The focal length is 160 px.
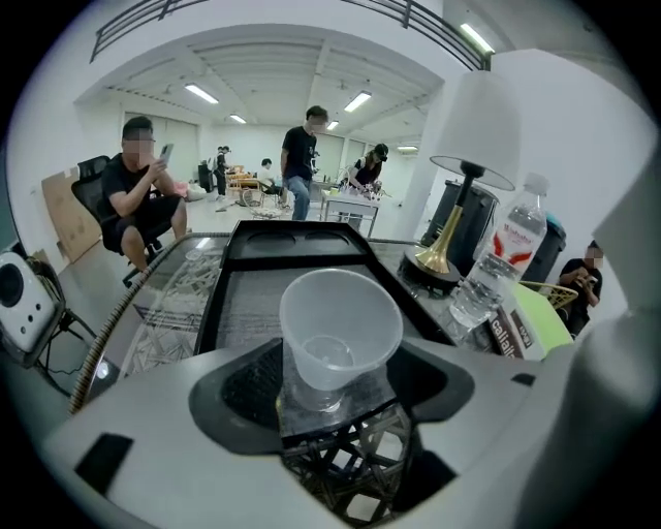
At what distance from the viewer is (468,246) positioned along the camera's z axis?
4.666 feet

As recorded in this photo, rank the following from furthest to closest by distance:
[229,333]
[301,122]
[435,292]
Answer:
[301,122], [435,292], [229,333]

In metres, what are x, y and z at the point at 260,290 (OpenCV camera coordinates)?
(-0.085, 0.032, 0.176)

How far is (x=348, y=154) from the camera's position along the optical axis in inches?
189.21

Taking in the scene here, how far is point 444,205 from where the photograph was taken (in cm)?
153.4

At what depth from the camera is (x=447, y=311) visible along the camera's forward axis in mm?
211

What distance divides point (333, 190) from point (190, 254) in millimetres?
1717

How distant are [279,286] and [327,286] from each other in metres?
0.110

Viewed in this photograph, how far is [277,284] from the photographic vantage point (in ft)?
0.618

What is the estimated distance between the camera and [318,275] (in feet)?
0.301

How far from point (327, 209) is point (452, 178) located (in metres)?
4.618

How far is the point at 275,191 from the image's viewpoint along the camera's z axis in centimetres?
308.5

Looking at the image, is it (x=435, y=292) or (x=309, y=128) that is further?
(x=309, y=128)

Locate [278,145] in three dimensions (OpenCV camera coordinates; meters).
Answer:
(-1.797, -4.012, 4.353)

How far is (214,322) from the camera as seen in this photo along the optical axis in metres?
0.121

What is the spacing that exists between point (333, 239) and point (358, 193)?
183.5 cm

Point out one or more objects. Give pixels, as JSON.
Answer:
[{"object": "small clear plastic cup", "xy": [340, 329]}]

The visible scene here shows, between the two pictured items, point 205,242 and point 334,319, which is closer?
point 334,319
